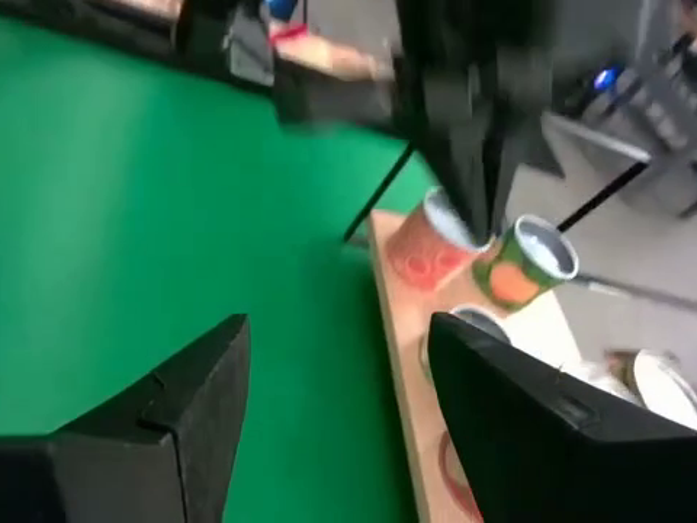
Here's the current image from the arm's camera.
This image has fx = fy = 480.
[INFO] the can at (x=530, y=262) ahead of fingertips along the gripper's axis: 0.259 metres
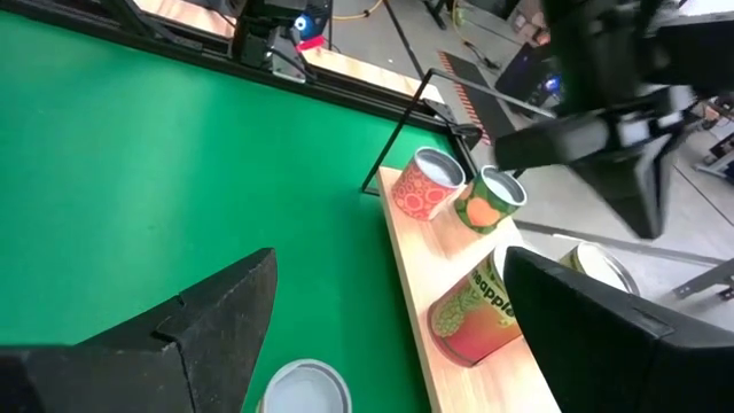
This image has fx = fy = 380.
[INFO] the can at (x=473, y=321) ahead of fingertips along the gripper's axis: 0.151 metres
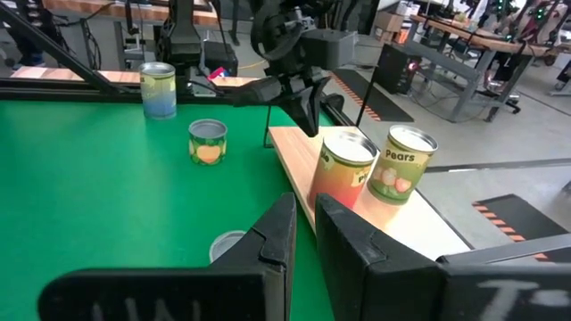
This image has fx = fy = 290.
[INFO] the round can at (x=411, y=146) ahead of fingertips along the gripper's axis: 0.267 metres
